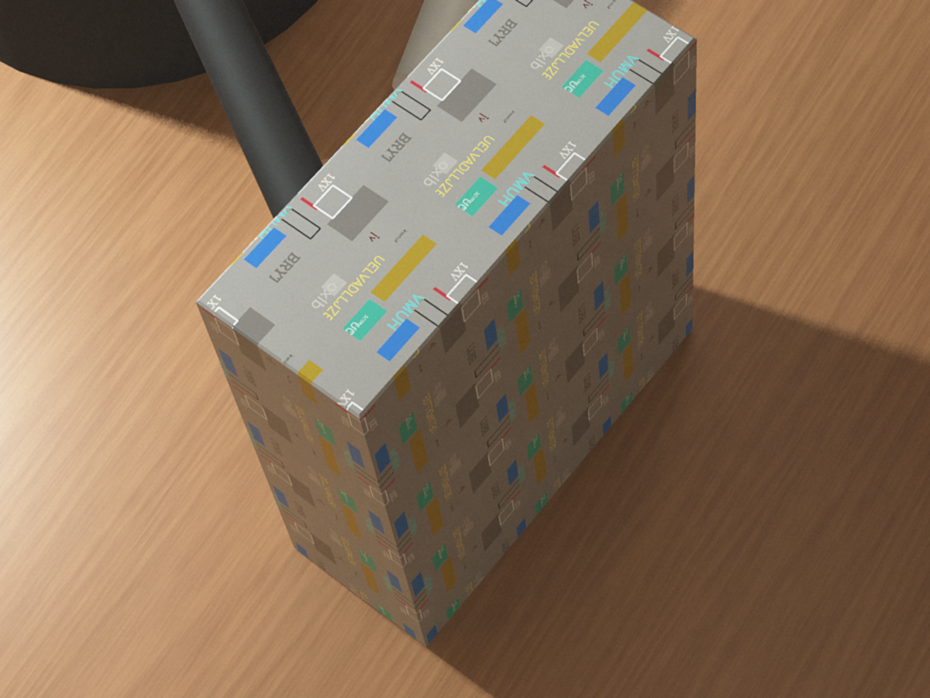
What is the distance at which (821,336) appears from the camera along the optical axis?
0.827 meters

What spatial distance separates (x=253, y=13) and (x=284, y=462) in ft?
0.800

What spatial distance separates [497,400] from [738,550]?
13.7cm

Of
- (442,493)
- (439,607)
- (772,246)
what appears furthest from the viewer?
(772,246)

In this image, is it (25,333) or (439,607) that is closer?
(439,607)

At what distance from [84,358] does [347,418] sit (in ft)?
0.821

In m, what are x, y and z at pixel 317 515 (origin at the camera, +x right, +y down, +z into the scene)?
(-0.049, 0.055, 0.741)

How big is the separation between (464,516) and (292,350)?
5.20 inches

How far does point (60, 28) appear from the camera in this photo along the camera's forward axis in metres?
0.868

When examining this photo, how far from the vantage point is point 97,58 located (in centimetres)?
88.5

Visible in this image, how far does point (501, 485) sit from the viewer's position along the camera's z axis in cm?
75.1

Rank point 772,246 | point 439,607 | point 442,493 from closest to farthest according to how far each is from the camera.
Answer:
point 442,493
point 439,607
point 772,246

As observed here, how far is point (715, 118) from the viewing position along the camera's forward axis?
0.874 meters

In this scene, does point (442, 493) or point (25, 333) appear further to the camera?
point (25, 333)

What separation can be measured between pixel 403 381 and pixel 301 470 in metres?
0.092

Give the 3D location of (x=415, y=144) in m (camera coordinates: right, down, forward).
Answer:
(-0.015, -0.060, 0.657)

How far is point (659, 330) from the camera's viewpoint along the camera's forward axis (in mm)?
800

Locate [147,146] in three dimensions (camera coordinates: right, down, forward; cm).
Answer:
(-12.7, -8.1, 89.1)

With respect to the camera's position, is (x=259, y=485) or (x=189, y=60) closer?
(x=259, y=485)

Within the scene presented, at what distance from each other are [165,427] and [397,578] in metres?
0.142

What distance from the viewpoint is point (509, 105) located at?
0.660m

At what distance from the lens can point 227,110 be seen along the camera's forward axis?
2.432ft

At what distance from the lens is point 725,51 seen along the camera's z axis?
88.8 centimetres
